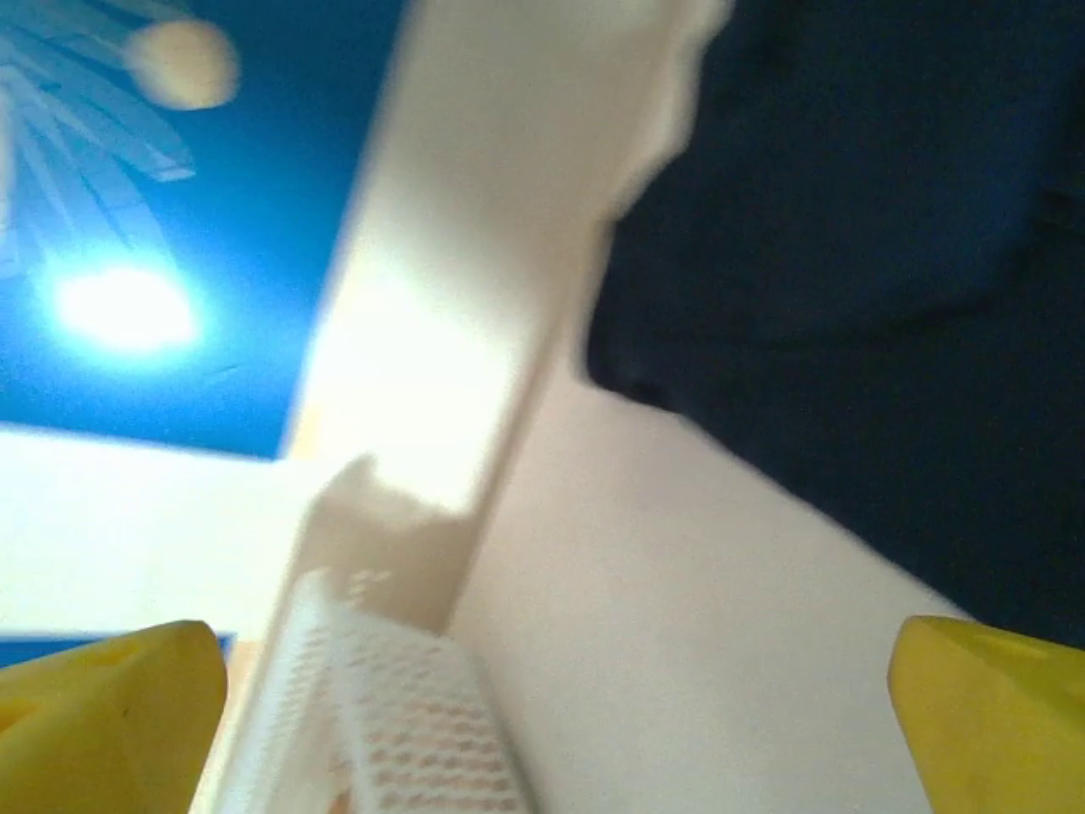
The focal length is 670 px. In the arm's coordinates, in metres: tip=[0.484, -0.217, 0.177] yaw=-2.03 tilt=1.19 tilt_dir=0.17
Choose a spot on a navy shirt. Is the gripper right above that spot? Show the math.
Navy shirt: at (882, 255)
Going straight down, the gripper lands at: (1042, 664)
Offset right in the picture: about -0.006 m
Offset up in the picture: about 0.125 m
Picture right, in the arm's axes = (cos(yaw), sin(yaw)) = (cos(-2.03), sin(-2.03)) = (-0.443, -0.896)
Picture up, in the arm's axes = (-sin(yaw), cos(yaw)) = (0.896, -0.443)
Move = offset right * picture right + offset up * picture up = -0.006 * (-0.443, -0.896) + 0.125 * (0.896, -0.443) = (0.115, -0.050) m
New position = tip + move = (0.484, -0.217) + (0.115, -0.050) = (0.599, -0.267) m
Length of the move = sqrt(0.115^2 + (-0.050)^2) = 0.125 m
Lined up (within 0.02 m)? 0.125 >= 0.02, so no
